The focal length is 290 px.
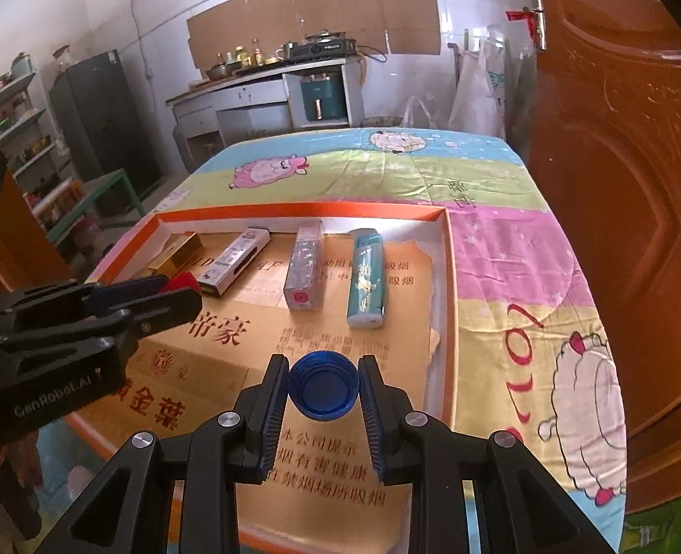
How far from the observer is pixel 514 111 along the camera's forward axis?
3.522 ft

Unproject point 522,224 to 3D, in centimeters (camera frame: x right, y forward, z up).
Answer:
(17.6, 24.1, 5.1)

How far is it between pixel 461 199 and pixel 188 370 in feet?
0.949

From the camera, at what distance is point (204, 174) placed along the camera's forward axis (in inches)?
17.25

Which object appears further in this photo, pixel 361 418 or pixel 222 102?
pixel 222 102

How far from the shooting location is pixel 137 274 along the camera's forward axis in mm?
254

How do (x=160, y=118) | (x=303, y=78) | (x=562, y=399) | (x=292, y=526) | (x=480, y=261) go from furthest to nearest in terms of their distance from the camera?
(x=160, y=118), (x=303, y=78), (x=480, y=261), (x=562, y=399), (x=292, y=526)

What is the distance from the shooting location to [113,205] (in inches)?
76.55

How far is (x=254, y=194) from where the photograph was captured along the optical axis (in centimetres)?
34.1

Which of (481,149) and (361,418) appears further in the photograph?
(481,149)

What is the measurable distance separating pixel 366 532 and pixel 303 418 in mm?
70

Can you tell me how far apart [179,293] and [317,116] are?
5.458ft

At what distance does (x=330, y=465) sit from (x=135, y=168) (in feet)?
9.402

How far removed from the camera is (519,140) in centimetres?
110.0

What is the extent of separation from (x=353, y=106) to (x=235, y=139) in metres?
0.825

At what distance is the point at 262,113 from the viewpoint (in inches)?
67.80

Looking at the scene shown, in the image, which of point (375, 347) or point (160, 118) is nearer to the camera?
point (375, 347)

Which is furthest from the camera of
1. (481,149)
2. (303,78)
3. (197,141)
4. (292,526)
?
(197,141)

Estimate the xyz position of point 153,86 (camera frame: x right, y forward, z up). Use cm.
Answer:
(-163.5, 180.4, 172.7)

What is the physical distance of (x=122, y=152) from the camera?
186.0 centimetres

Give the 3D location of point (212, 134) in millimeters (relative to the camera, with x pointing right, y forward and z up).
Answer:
(-839, 1665, 964)

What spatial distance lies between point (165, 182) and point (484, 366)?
114.25 inches

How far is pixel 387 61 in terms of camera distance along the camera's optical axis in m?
1.464
